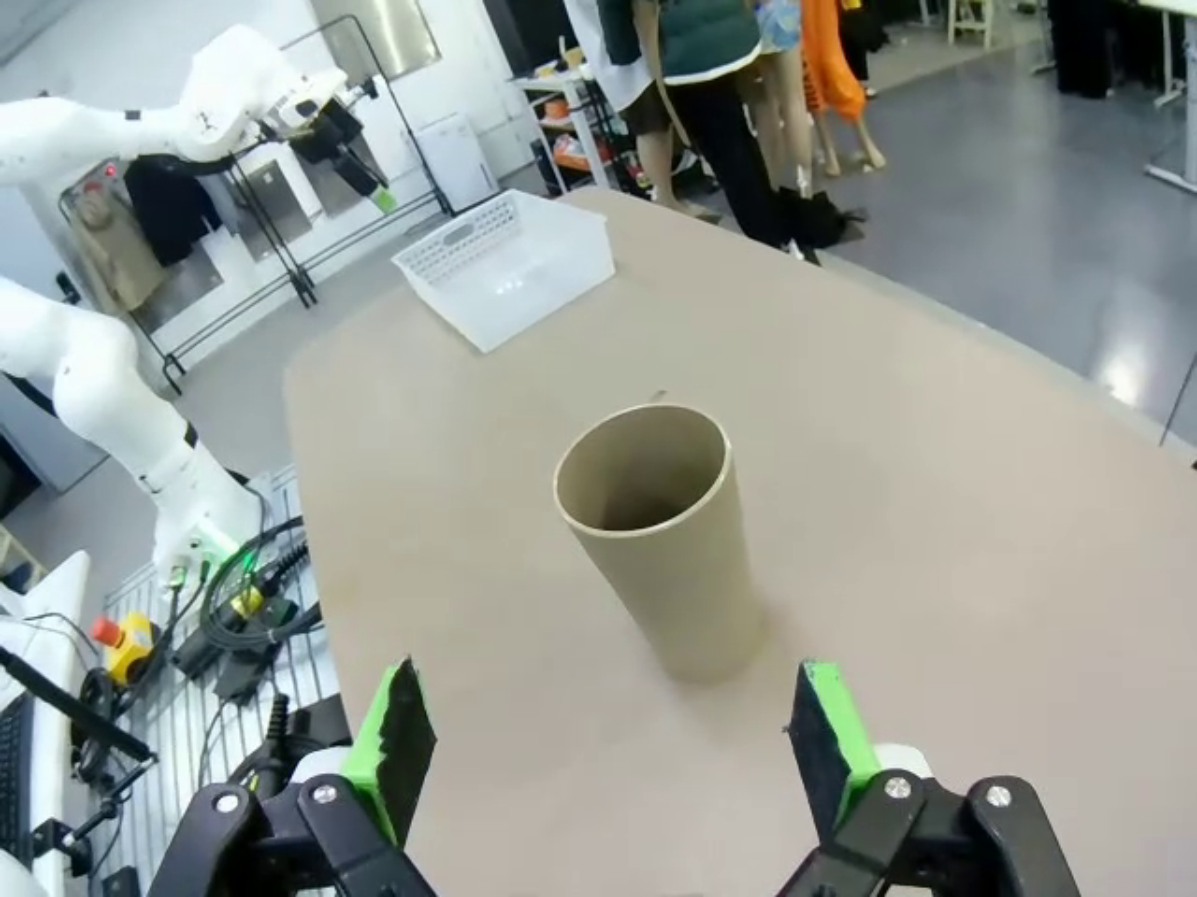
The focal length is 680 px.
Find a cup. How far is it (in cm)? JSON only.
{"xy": [655, 533], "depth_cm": 28.6}
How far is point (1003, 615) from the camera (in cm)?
35.2
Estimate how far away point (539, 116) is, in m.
3.227
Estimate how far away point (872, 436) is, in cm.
48.6
